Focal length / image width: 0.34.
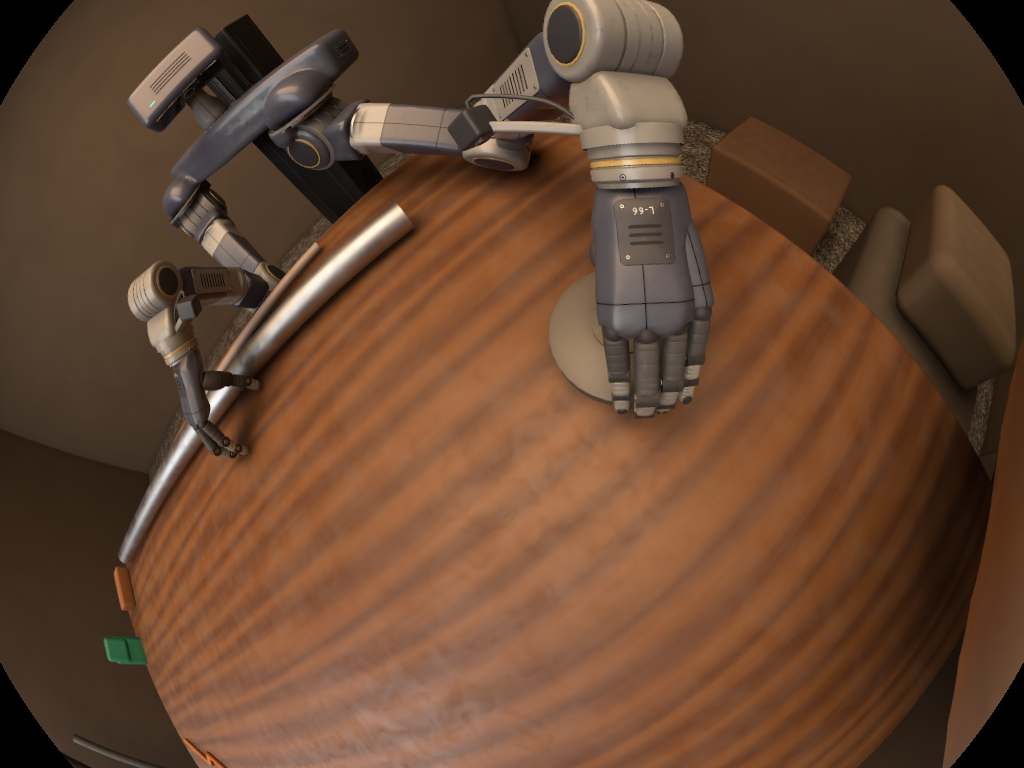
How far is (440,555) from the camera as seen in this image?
1.015 ft

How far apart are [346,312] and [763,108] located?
1983 mm

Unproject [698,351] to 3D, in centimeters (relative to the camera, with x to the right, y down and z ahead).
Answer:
(12.5, -2.2, 21.3)

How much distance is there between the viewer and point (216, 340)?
1887 millimetres

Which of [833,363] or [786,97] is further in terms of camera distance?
[786,97]

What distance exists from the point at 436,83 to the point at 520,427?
2.533 metres

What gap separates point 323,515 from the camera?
0.357 meters

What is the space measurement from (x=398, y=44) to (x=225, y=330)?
2234 mm

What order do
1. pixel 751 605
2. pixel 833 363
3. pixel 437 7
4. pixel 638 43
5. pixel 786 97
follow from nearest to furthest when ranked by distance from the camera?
pixel 638 43, pixel 751 605, pixel 833 363, pixel 786 97, pixel 437 7

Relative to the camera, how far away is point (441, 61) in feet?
5.231

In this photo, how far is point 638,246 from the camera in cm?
18.5

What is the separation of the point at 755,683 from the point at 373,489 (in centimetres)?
44.6

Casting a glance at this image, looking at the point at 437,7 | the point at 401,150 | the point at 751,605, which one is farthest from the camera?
the point at 437,7

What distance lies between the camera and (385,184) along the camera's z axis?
20.88 inches

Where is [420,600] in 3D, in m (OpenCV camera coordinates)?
(-0.092, 0.218, 0.299)

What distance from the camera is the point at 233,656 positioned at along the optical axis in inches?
12.84

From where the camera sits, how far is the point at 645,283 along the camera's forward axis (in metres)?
0.191

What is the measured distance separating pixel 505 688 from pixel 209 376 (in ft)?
1.691

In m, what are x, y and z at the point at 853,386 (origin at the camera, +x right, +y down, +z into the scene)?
(0.355, 0.003, 0.242)

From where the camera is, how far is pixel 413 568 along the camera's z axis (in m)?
0.311

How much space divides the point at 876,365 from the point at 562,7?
43.7 centimetres

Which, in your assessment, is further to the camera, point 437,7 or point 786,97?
point 437,7

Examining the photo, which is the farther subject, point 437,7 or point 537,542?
point 437,7
